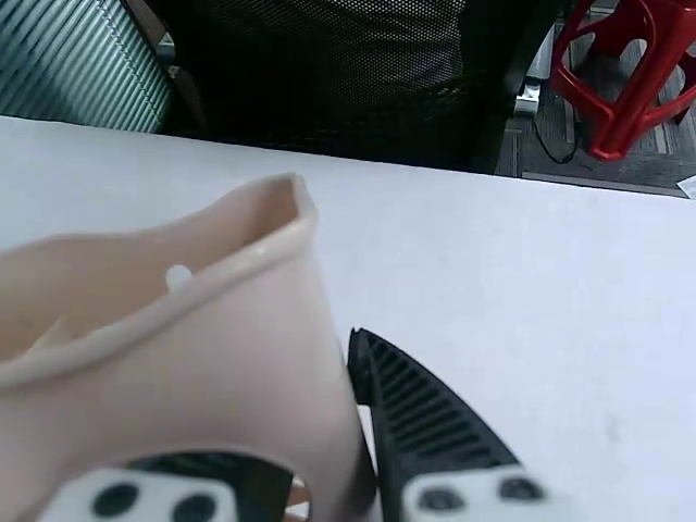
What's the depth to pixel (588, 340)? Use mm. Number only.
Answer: 337
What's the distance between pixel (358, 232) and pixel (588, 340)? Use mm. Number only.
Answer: 181
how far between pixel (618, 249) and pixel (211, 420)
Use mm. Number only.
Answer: 357
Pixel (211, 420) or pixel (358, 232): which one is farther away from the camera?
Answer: pixel (358, 232)
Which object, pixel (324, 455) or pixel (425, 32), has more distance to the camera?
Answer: pixel (425, 32)
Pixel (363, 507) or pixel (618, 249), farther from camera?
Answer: pixel (618, 249)
